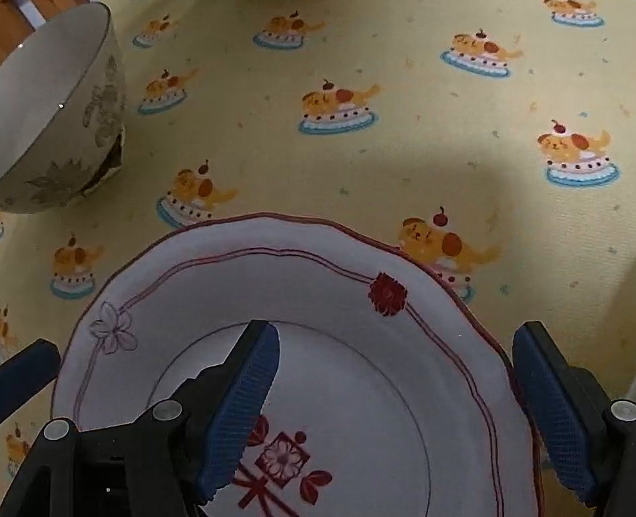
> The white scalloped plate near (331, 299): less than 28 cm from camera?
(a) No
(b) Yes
b
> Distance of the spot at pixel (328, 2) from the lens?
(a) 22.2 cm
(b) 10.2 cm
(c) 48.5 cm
a
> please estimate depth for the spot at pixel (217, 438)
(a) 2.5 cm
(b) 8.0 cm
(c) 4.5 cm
b
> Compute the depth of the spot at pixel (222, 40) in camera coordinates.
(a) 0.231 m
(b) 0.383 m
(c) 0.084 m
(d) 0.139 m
a
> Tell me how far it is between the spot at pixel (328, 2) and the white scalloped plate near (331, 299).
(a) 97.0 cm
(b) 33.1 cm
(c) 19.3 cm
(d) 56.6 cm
c
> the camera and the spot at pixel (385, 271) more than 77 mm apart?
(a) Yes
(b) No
a
